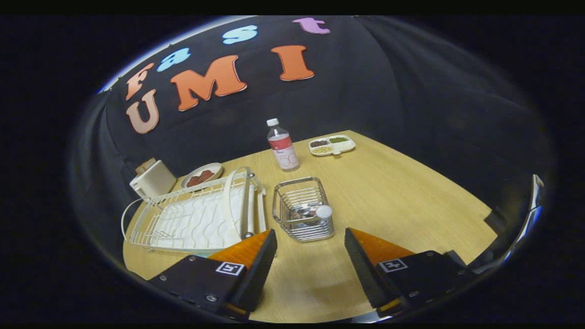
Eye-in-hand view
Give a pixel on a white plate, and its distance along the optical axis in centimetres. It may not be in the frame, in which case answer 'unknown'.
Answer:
(214, 170), 61.6 cm
